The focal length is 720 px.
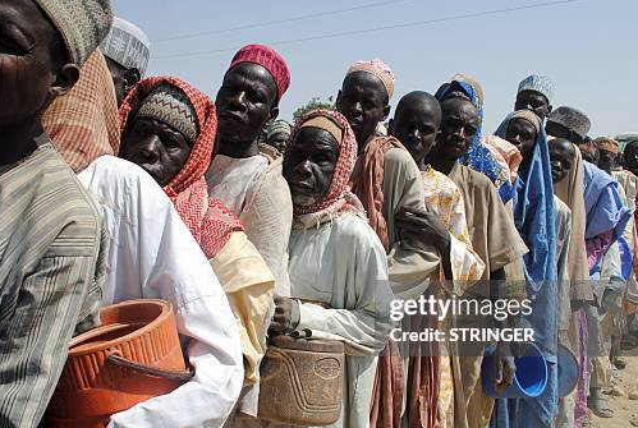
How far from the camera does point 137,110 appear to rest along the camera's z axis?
94.5 inches

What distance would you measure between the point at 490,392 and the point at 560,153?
2.14 metres

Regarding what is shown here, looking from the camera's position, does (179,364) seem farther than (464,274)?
No

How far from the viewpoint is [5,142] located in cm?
136

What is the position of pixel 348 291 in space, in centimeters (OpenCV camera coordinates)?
(12, 33, 301)

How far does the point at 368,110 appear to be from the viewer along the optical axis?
3.78 meters

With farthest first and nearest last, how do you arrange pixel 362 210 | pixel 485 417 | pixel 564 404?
pixel 564 404
pixel 485 417
pixel 362 210

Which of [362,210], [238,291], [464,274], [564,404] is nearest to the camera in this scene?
[238,291]

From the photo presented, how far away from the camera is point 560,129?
21.2ft

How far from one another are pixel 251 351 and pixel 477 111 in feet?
9.27

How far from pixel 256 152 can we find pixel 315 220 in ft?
1.28

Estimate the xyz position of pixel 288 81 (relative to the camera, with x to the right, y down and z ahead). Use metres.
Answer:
(-0.14, -0.61, 3.30)

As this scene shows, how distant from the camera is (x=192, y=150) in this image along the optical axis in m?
2.35

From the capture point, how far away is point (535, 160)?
5.05m

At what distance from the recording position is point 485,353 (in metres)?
4.37

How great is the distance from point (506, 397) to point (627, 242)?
3.73 metres

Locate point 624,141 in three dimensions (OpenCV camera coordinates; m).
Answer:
(9.42, -2.24, 22.41)

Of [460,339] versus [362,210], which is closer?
[362,210]

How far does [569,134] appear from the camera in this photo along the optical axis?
21.2 ft

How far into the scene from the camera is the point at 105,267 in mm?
1475

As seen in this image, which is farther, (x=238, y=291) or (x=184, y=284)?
(x=238, y=291)

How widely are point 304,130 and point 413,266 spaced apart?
2.90 ft

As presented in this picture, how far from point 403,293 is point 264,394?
3.68 ft
